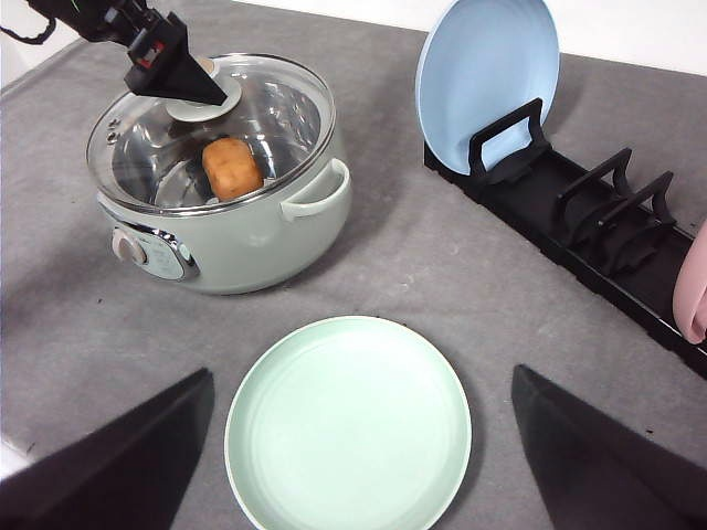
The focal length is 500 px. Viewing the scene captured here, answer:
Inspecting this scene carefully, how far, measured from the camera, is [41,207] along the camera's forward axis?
25.26 inches

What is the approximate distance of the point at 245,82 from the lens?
1.779 feet

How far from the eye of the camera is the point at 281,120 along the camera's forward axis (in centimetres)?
55.4

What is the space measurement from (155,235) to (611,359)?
0.42 meters

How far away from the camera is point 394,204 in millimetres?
591

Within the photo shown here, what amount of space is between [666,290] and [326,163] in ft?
1.13

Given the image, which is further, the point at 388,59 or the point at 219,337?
the point at 388,59

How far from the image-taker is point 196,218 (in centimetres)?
42.0

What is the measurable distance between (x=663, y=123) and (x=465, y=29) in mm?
304

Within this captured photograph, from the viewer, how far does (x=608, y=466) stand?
0.278 ft

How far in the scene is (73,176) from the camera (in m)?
0.68

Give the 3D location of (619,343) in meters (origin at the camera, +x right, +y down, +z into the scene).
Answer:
(0.233, 0.073, 0.459)

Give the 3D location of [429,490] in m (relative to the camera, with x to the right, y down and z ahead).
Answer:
(0.051, 0.176, 0.388)

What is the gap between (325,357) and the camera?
1.522ft

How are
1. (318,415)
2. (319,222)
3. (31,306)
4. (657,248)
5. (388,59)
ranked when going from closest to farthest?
(318,415), (319,222), (657,248), (31,306), (388,59)

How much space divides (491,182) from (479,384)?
240 millimetres

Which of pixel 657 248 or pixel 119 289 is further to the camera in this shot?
pixel 119 289

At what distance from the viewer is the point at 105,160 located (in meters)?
0.48

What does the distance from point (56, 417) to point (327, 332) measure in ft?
0.85

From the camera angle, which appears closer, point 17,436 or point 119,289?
point 17,436

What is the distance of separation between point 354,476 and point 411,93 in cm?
53.3

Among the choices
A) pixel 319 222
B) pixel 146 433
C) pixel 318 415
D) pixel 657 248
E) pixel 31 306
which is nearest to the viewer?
pixel 146 433

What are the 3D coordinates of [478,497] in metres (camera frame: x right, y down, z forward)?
(0.090, 0.182, 0.391)
